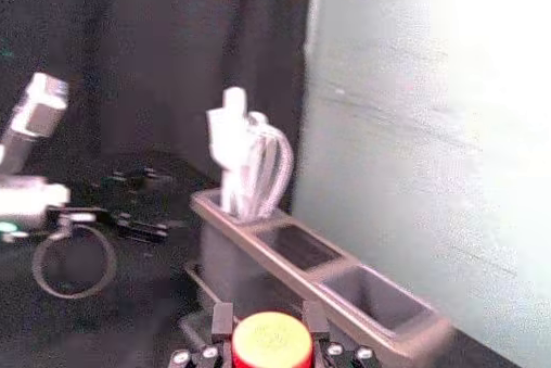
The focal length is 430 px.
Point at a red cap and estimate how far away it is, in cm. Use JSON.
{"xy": [271, 356], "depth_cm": 12.4}
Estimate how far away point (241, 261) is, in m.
0.376
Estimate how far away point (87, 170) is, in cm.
83.8
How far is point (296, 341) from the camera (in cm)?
12.9
